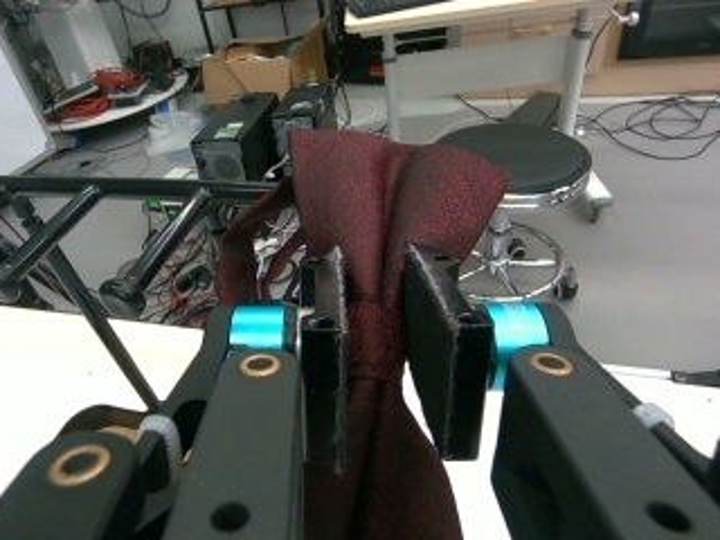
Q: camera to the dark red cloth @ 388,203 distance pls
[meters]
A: 0.130
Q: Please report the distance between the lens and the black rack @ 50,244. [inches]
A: 5.7
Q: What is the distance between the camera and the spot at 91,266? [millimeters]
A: 1620
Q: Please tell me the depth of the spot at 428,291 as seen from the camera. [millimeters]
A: 91
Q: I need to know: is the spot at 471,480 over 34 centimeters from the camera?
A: no
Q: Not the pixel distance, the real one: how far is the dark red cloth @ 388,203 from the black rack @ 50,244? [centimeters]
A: 10.5
